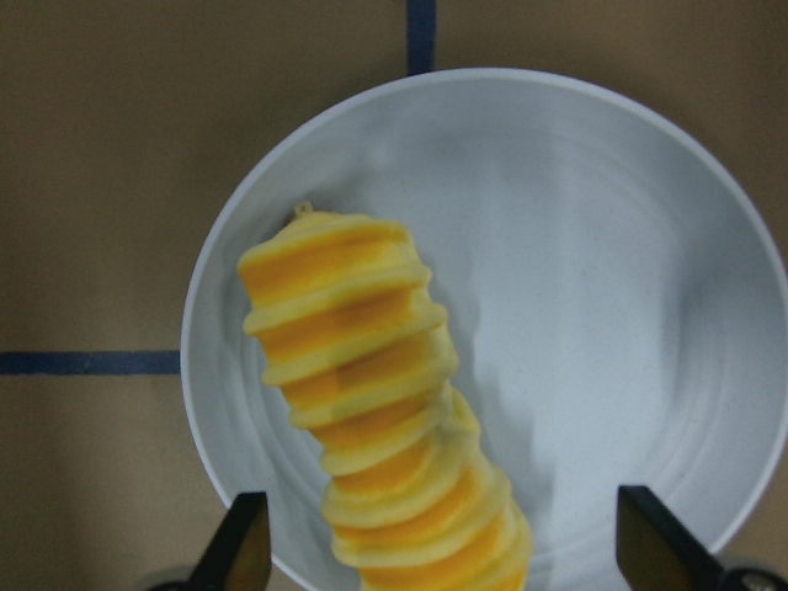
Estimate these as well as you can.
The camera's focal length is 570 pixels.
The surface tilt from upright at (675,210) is 32°.
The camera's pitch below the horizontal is 76°.
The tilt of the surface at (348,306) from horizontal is 14°.
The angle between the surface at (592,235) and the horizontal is 1°.
